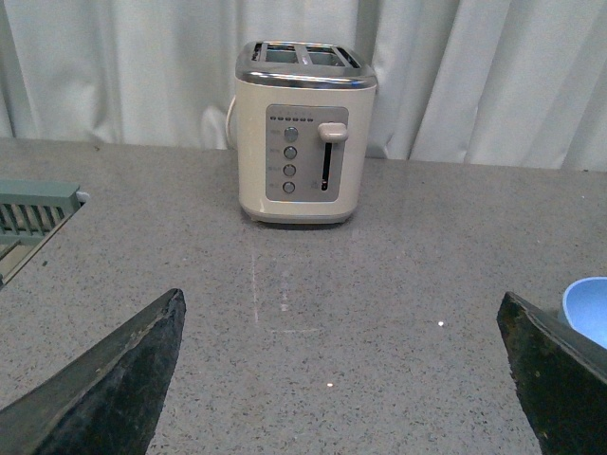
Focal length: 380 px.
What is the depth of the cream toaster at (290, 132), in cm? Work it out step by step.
True size: about 14.5 cm
Edge pixels: (237, 132), (367, 132)
Size in the image = 367 - 237 = 130 px
Depth = focal length * true size / size in the image = 380 * 14.5 / 130 = 42.4 cm
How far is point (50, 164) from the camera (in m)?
0.612
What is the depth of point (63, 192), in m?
0.532
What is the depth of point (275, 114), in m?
0.395
